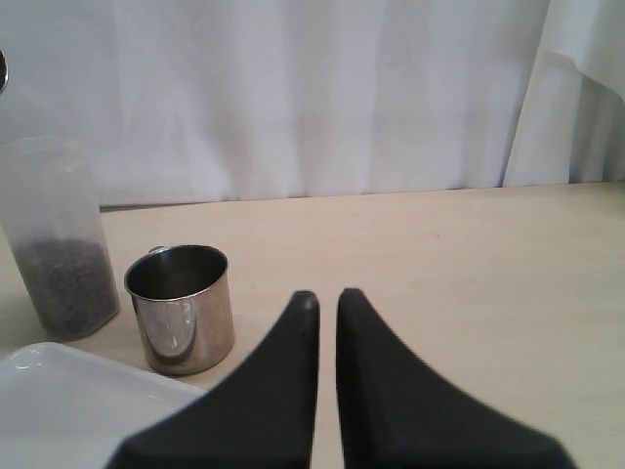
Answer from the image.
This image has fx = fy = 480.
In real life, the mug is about 4 inches long.
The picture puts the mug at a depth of 17 inches.
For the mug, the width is 3 inches.
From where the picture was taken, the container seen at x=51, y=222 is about 16 inches away.
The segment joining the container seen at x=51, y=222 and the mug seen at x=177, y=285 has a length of 5 inches.
